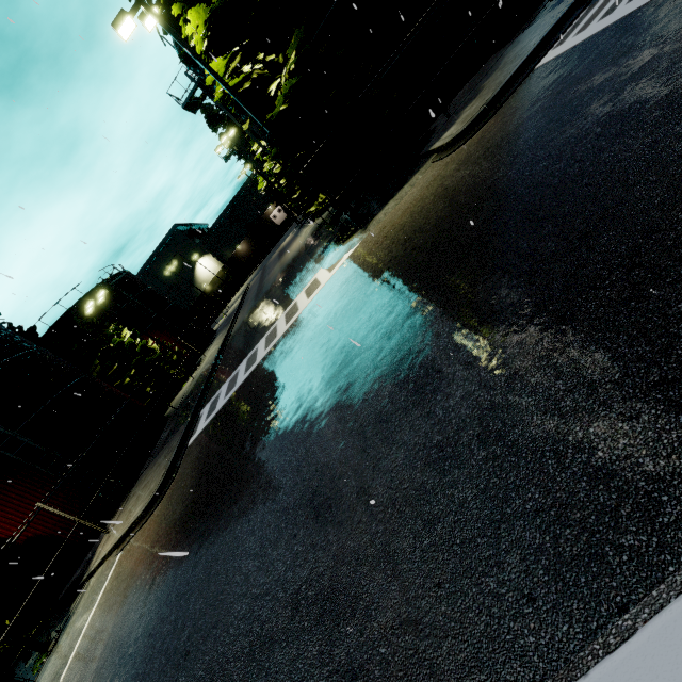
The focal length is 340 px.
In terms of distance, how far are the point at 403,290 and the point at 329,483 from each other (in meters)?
4.10

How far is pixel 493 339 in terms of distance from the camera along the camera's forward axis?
13.8 ft

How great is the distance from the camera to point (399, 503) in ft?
12.4

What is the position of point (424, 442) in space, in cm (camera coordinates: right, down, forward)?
(99, 120, 403)

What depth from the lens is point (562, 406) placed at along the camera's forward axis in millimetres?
3020

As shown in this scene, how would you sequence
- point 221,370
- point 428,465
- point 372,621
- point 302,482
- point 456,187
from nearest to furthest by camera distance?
1. point 372,621
2. point 428,465
3. point 302,482
4. point 456,187
5. point 221,370

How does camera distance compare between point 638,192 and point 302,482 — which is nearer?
point 638,192

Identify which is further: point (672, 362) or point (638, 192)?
point (638, 192)

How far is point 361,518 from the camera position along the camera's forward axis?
406 cm

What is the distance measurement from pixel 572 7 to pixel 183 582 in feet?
56.7

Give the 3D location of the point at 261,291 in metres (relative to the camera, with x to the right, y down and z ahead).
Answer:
(-7.29, -4.55, 31.33)

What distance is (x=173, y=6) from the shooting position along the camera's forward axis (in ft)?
36.7

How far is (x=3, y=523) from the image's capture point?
49.5 feet

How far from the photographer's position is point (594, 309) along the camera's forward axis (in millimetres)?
3369

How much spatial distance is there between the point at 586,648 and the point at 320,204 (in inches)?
567

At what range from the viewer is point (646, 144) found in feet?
13.9

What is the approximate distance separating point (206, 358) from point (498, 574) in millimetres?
32129

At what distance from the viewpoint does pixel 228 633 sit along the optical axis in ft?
15.3

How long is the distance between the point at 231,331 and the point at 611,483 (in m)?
29.4

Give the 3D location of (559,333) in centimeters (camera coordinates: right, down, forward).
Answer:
(225, -8, 351)

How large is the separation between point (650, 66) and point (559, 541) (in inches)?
276

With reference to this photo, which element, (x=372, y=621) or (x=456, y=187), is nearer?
(x=372, y=621)

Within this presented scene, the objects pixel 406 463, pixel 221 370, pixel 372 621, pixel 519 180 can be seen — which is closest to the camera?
pixel 372 621
